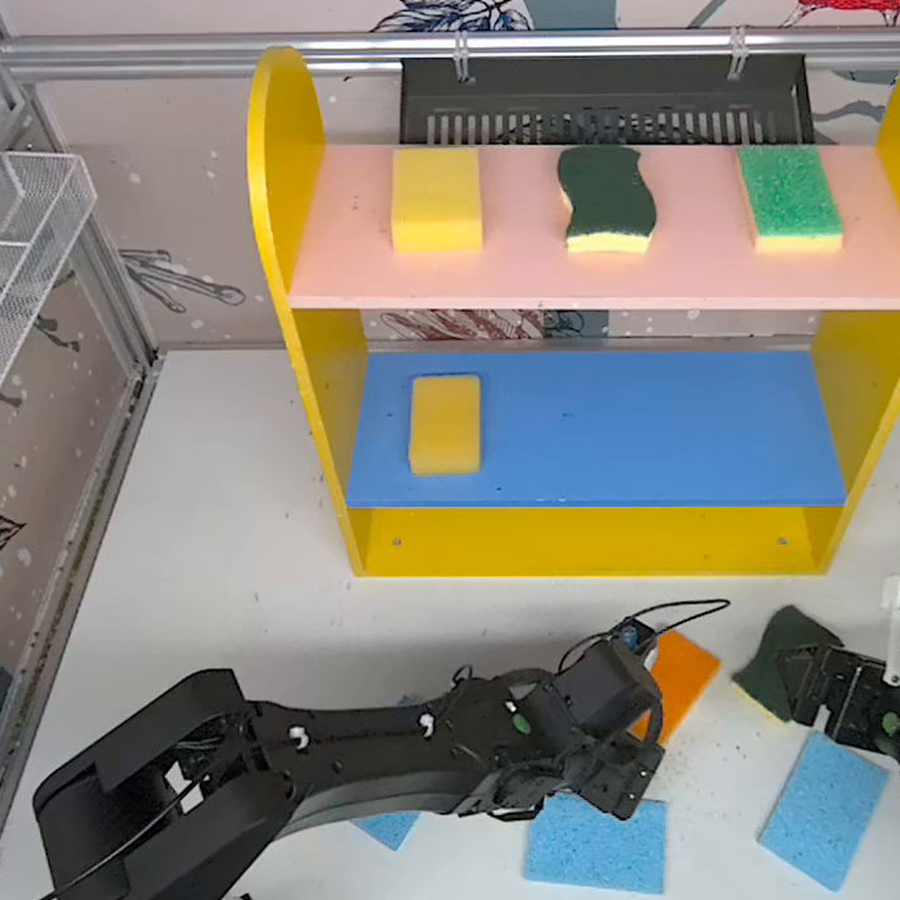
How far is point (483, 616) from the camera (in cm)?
99.1
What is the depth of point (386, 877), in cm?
82.4
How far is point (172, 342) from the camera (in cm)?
126.6
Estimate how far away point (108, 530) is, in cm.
106.0
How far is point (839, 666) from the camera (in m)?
0.725
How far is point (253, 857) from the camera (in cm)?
45.8
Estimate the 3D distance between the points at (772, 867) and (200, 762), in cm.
54.4
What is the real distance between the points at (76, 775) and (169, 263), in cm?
84.1
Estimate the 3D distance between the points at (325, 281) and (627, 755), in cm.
45.3
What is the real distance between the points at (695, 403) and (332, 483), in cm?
38.0
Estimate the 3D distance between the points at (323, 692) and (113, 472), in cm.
47.3
